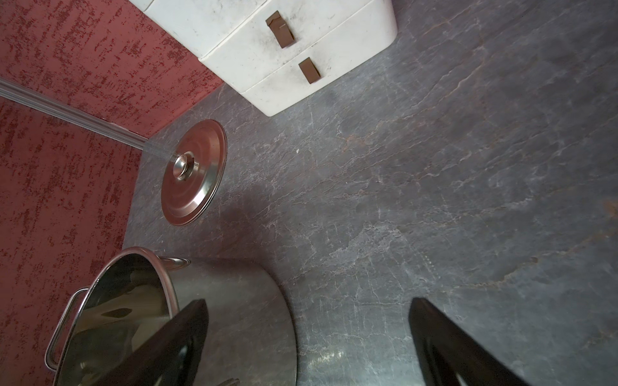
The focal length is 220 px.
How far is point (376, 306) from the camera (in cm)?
25.3
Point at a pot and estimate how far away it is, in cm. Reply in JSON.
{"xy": [145, 286], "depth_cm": 32.8}
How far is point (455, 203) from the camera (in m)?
0.238
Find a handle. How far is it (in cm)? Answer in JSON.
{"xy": [52, 365], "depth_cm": 28.1}
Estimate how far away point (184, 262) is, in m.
0.243
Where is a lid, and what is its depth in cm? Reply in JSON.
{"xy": [194, 170], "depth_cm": 52.2}
